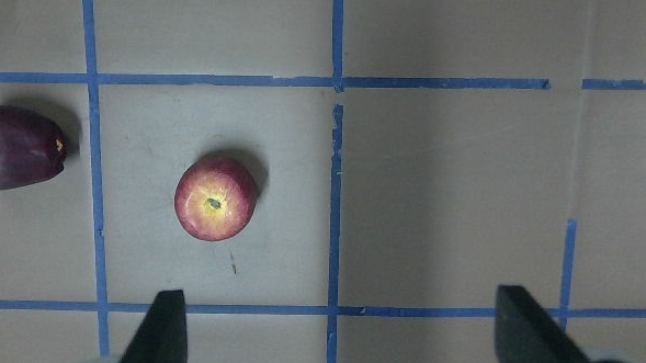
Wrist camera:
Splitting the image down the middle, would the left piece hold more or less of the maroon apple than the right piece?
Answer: More.
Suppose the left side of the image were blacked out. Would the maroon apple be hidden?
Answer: Yes.
